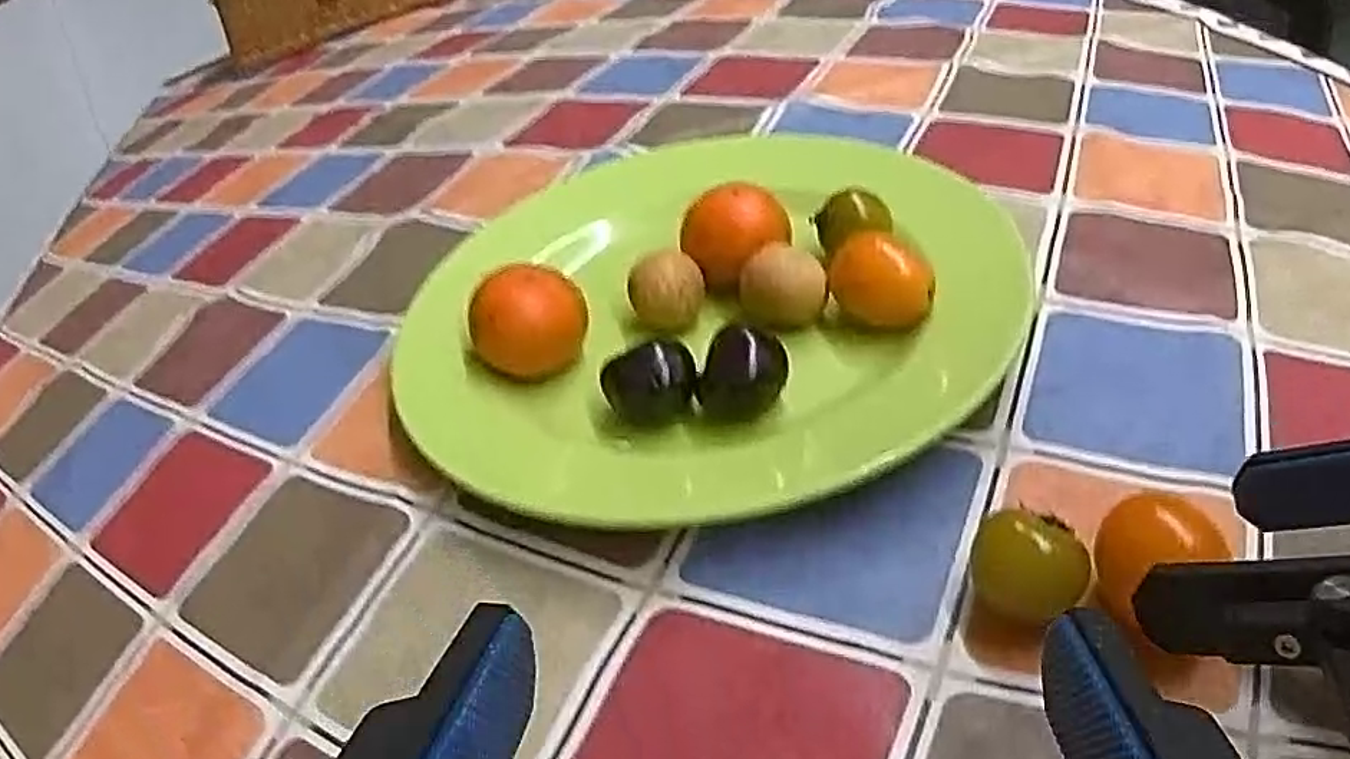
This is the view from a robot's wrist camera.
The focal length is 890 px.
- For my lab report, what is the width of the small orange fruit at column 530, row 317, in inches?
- 1.5 in or so.
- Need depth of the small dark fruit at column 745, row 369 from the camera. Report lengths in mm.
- Its depth is about 253 mm.
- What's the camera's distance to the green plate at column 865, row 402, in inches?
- It's 9.9 in away.
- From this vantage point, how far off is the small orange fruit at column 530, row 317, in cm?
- 27.2 cm from the camera.
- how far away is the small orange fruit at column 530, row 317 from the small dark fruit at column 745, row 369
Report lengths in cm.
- The distance is about 7.4 cm.
